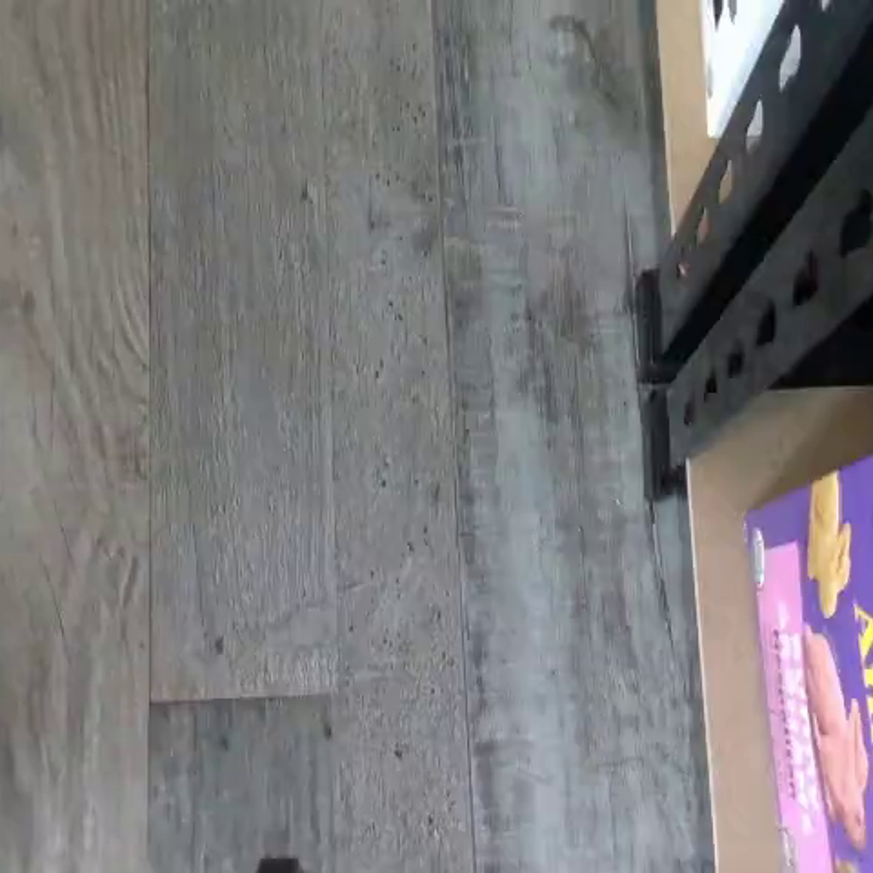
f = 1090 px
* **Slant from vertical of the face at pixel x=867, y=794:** 2 deg
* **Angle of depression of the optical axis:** 79 deg
